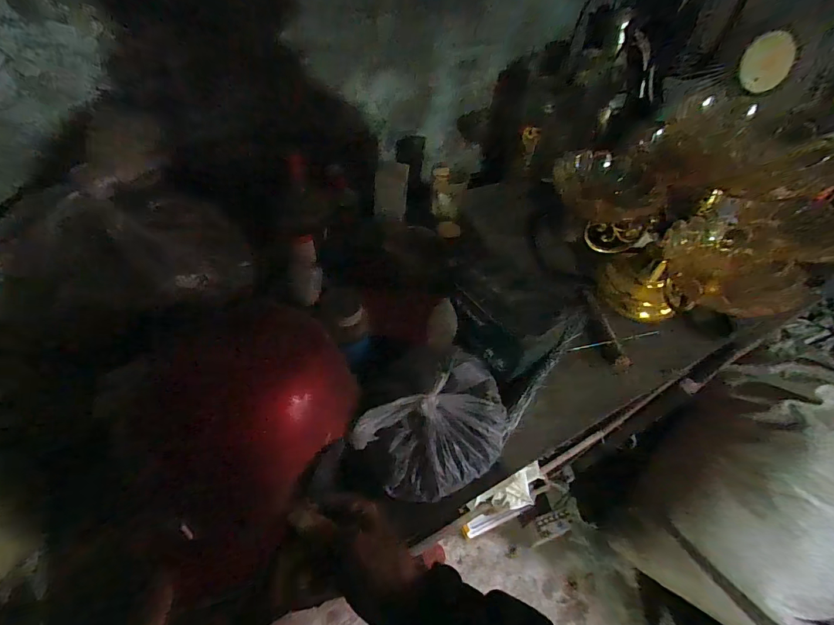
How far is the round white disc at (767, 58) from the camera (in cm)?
71.0
